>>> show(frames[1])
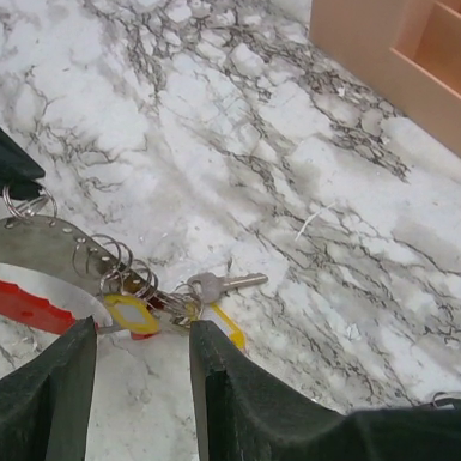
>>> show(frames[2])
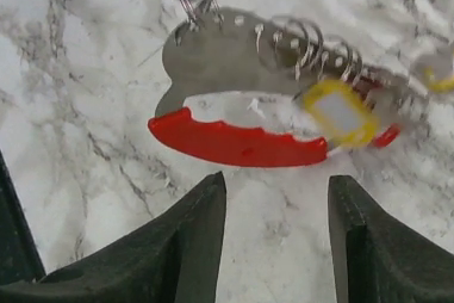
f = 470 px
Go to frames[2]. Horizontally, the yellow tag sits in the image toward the right.
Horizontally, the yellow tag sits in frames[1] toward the left.
